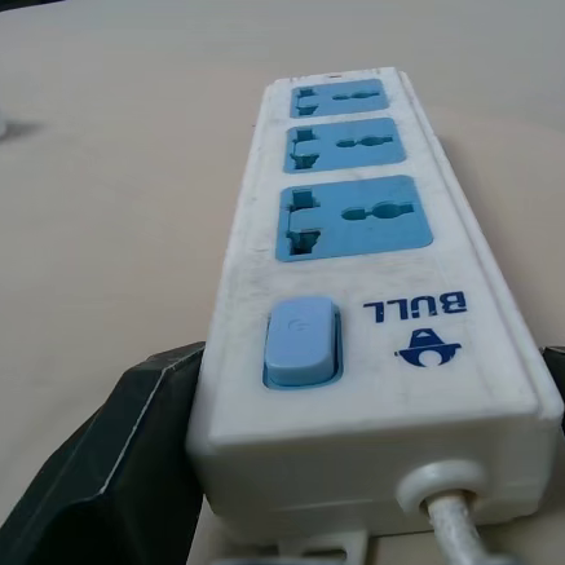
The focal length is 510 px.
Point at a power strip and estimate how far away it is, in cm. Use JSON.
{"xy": [375, 380], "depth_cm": 7.9}
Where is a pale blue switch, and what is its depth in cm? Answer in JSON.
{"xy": [301, 343], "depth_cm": 8.1}
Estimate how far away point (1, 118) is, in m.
0.279
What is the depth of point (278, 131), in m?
0.157
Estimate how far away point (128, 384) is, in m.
0.075
